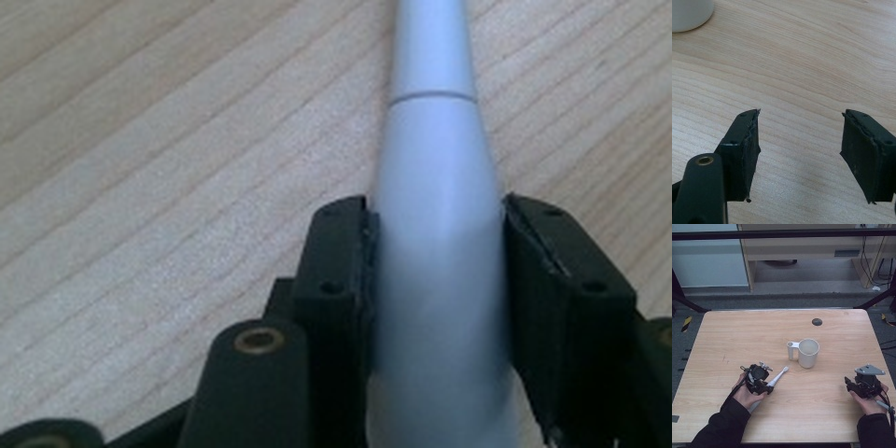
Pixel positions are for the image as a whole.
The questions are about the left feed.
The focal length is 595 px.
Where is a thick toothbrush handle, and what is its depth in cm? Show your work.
Pixel: (438, 334)
Edge pixels: (378, 213), (501, 213)
Size in the image = 501 − 378 = 123 px
Actual size ≈ 1.9 cm
Depth = focal length × actual size ÷ size in the image = 595 × 1.9 ÷ 123 = 9.2 cm
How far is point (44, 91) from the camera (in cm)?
11.2
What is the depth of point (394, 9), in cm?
11.9
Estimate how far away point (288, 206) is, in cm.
11.2
